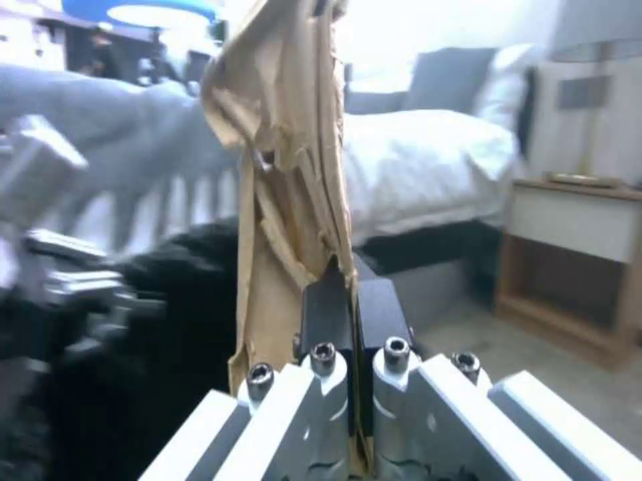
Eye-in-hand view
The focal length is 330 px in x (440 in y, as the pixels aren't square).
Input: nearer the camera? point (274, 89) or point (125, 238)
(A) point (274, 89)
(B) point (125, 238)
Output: A
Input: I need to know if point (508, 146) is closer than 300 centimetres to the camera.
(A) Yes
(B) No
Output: A
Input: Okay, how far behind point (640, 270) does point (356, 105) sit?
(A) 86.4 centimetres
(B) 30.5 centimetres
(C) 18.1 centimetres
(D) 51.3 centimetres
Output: A
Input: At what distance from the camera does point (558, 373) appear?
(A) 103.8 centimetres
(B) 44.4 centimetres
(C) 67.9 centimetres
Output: A
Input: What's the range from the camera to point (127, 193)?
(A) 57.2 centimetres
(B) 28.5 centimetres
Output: A
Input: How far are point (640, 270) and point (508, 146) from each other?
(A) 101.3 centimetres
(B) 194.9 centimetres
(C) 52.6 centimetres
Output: C
